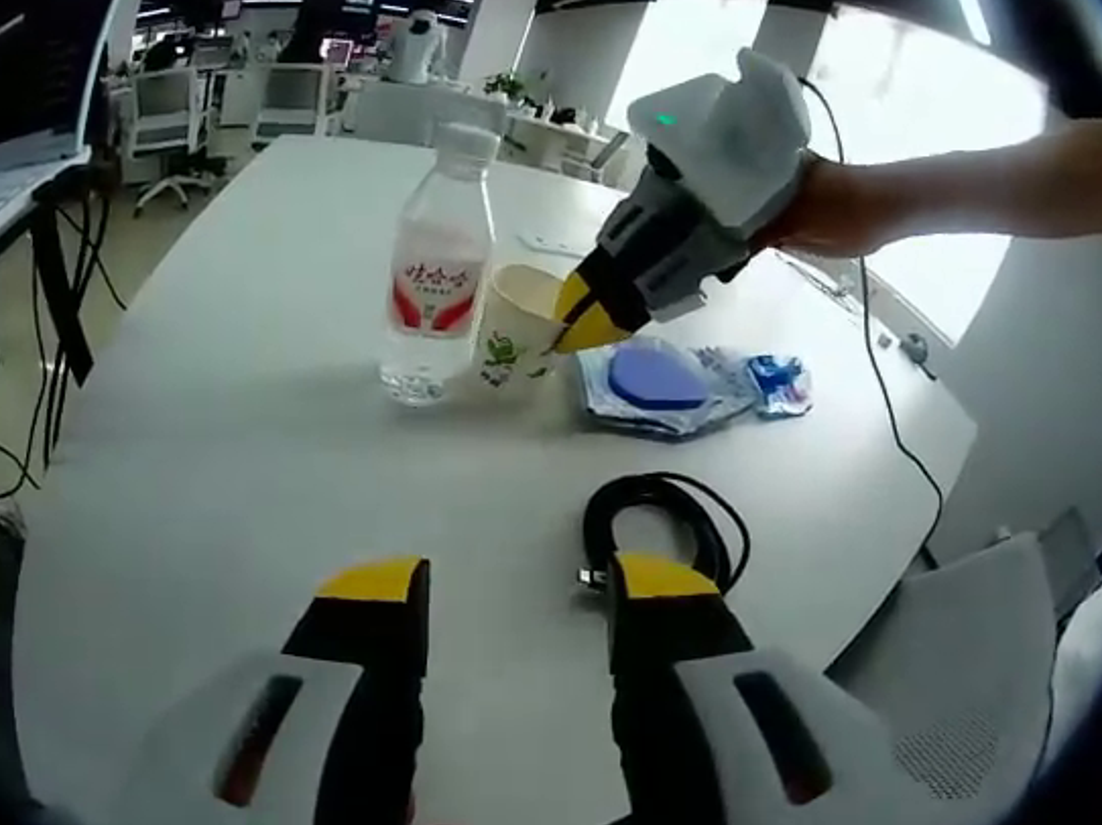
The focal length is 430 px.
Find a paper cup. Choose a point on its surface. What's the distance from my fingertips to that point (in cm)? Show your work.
Where the fingertips would meet: at (510, 538), depth ≈ 12.4 cm
Paper cup: at (517, 330), depth ≈ 26.3 cm
Forward = object depth - fingertip depth = 26.3 - 12.4 = 13.9 cm
Right of the fingertips ≈ 0.2 cm
Down from the fingertips ≈ -7.7 cm
Straight-line distance = √(forward² + right² + down²) = √(13.9² + 0.2² + (-7.7)²) = 15.9 cm
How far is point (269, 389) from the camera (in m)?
0.249
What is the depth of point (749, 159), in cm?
14.4
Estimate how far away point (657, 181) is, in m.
0.216
